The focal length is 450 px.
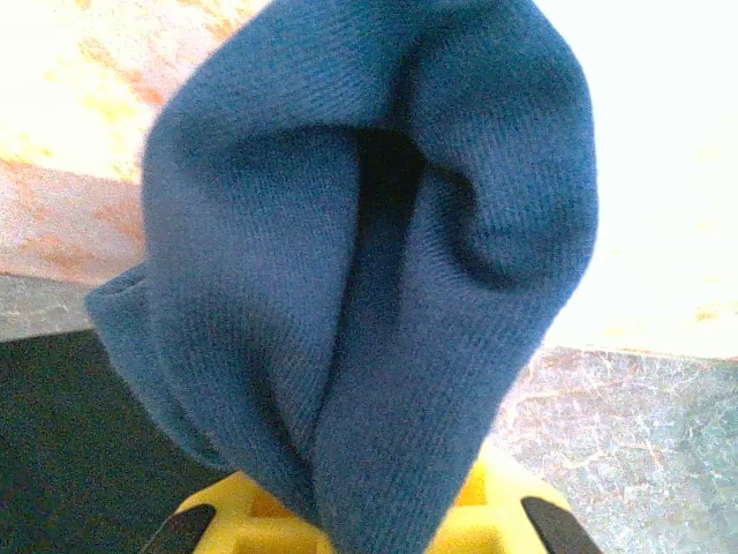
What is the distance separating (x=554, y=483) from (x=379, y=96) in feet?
1.561

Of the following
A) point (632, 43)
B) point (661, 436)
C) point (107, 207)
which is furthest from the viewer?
point (661, 436)

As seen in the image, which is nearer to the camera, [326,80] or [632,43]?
[326,80]

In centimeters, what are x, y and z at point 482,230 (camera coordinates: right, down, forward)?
(1.4, -0.6, 5.3)

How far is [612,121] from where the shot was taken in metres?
0.262

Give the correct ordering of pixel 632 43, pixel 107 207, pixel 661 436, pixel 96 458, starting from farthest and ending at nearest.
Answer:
pixel 661 436, pixel 107 207, pixel 96 458, pixel 632 43

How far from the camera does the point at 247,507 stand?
0.064m

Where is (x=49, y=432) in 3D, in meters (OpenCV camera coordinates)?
(-0.166, 0.081, 0.237)

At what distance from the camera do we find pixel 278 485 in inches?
2.46

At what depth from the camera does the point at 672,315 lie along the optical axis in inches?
19.05

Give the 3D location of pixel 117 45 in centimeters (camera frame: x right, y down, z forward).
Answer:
(-12.2, -11.5, 22.3)

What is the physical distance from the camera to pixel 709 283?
0.423m

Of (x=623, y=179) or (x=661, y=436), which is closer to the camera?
(x=623, y=179)

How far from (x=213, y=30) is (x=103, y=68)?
6.7cm

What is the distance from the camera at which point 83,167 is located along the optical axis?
11.61 inches

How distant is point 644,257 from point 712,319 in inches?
7.30

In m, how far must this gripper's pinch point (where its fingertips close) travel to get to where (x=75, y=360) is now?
0.224

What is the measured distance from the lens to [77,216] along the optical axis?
0.338 m

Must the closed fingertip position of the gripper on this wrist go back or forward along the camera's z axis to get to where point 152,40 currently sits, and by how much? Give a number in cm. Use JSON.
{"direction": "forward", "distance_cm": 12.7}

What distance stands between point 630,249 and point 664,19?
0.683 ft

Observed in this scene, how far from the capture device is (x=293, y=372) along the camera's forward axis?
2.37 inches

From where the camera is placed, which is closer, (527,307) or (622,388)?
(527,307)

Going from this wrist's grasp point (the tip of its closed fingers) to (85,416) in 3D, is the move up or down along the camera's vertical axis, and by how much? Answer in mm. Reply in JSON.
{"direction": "down", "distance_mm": 41}

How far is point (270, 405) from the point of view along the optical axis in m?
0.063

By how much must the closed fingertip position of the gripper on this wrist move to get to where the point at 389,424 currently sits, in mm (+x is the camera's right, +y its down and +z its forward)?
(2, -18, -40)

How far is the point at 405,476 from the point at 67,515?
262 millimetres

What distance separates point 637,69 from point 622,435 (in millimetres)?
398
